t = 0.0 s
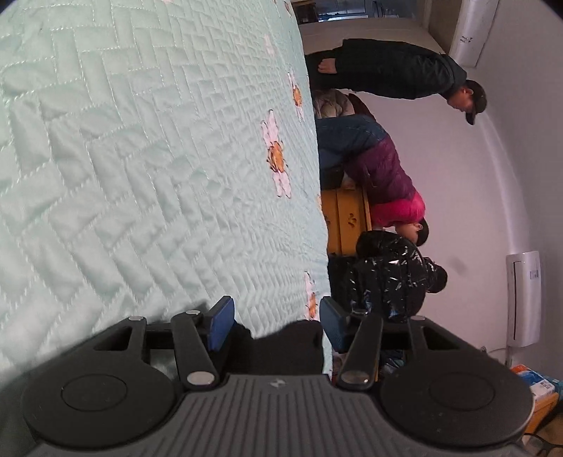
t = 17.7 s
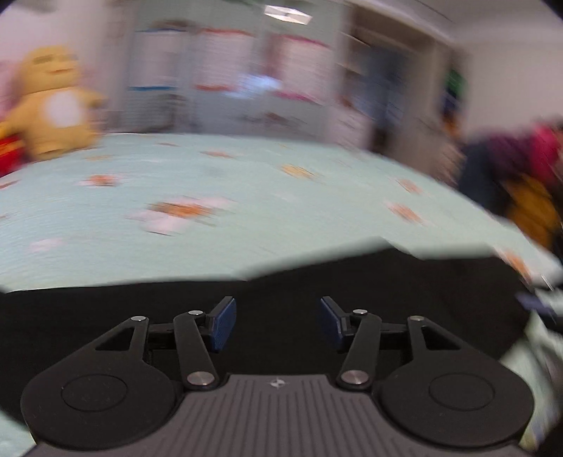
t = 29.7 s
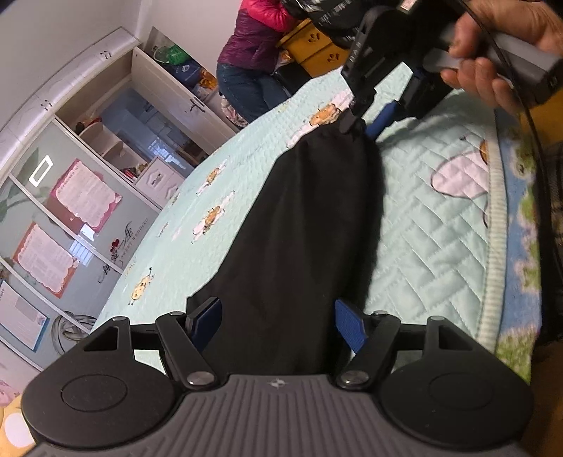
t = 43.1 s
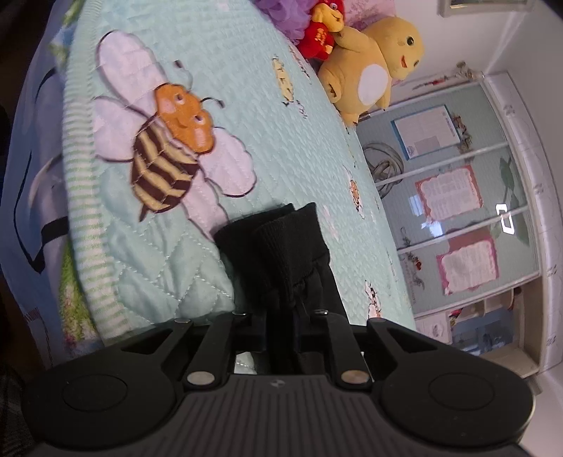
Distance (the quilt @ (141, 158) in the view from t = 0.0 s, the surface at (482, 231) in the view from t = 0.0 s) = 237 cm
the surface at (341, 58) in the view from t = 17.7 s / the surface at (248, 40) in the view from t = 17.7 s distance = 91 cm
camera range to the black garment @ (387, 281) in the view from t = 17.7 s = 31 cm
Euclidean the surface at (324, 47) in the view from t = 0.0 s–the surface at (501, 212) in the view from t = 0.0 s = 230 cm
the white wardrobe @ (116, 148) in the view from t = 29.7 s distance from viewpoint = 240 cm
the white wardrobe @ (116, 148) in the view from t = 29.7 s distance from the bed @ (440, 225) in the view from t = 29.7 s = 311 cm
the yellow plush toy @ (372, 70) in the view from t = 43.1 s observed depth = 93 cm
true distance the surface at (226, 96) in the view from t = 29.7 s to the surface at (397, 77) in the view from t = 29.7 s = 121 cm
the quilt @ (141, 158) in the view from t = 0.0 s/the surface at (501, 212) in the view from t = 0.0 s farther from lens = The surface at (501, 212) in the view from t = 0.0 s
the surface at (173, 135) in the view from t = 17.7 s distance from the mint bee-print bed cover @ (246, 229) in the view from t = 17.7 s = 128 cm
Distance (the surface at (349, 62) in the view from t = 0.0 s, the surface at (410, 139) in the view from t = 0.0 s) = 123 cm
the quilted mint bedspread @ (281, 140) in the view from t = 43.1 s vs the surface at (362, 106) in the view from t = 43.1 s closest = The quilted mint bedspread @ (281, 140) in the view from t = 43.1 s
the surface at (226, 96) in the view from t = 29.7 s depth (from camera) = 131 cm
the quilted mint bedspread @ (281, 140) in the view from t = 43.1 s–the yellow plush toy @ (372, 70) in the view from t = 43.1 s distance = 100 cm
